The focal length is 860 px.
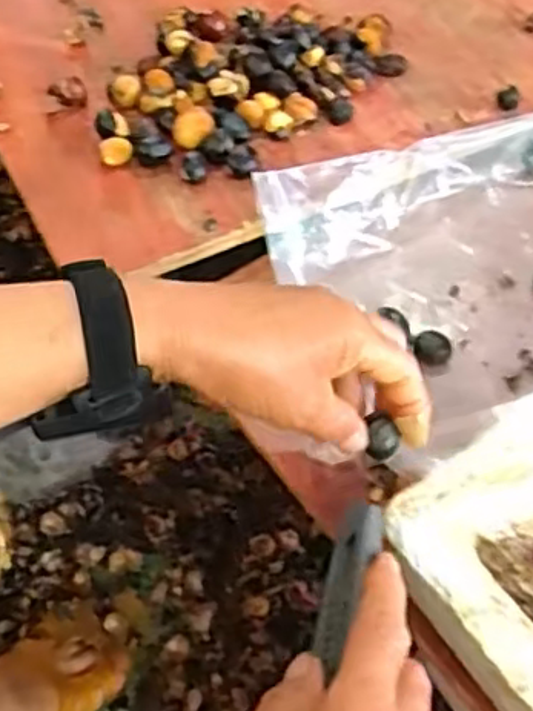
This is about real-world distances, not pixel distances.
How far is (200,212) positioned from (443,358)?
7.06 inches

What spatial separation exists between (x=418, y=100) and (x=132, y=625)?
522 millimetres

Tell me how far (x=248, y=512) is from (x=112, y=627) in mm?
160

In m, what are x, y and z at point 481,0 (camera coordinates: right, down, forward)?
(0.184, -0.305, 0.719)

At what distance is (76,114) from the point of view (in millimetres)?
604

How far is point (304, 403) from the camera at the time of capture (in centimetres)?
39.0

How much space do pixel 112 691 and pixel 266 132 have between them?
487 mm

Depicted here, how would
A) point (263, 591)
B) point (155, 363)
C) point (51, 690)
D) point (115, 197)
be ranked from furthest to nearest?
point (263, 591) > point (51, 690) > point (115, 197) > point (155, 363)

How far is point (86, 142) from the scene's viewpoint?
0.595m

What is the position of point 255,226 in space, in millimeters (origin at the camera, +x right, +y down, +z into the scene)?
(-7, -86, 556)

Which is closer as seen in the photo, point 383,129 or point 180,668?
point 383,129

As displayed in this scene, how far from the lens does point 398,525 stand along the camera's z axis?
433mm

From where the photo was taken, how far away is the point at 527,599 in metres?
0.438

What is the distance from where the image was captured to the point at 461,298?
570mm

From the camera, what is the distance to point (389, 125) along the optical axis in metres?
0.619

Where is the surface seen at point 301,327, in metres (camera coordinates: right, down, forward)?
(0.016, -0.013, 0.391)

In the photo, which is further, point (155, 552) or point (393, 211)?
point (155, 552)

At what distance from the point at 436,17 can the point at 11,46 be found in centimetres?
35.2

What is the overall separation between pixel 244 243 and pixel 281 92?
4.95 inches

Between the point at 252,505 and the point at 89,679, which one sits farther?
the point at 252,505

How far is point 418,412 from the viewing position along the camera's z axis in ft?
1.432

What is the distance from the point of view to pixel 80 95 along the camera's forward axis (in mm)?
603

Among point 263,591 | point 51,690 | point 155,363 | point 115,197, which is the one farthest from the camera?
point 263,591
